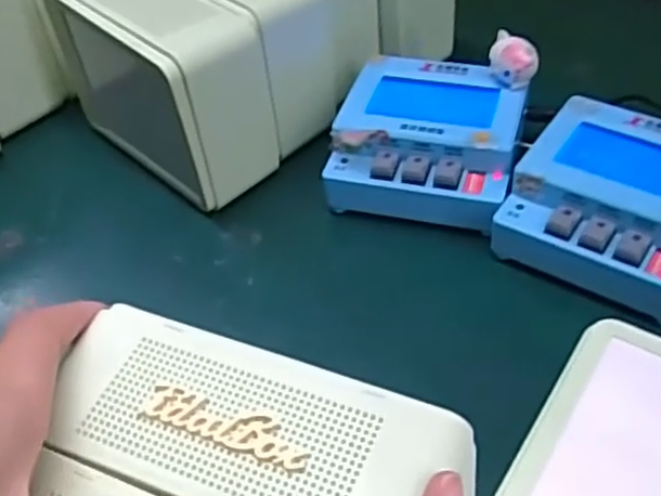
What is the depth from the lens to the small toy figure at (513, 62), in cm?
43.0
